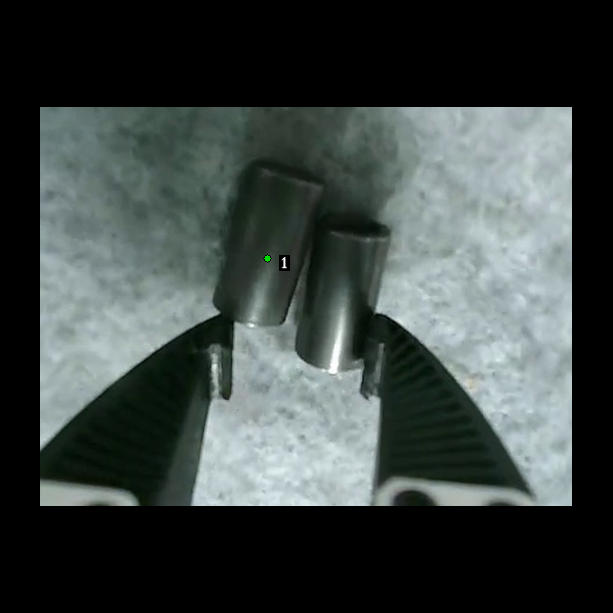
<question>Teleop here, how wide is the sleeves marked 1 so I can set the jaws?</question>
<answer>~0.018 m.</answer>
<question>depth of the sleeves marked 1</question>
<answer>~0.109 m.</answer>
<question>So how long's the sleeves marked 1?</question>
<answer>~0.034 m.</answer>
